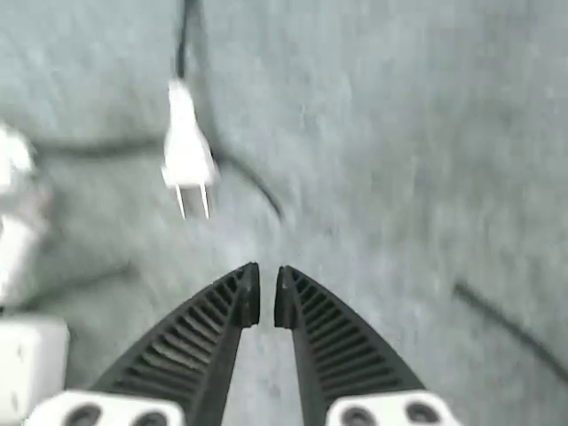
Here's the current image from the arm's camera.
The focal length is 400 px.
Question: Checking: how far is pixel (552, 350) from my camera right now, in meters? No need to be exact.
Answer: 0.18 m

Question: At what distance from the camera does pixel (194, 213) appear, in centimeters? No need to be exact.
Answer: 19 cm

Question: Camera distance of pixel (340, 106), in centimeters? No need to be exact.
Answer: 19 cm

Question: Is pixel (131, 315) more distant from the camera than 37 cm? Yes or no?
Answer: no

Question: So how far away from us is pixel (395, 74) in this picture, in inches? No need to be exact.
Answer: 7 in

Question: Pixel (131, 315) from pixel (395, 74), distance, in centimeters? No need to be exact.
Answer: 17 cm

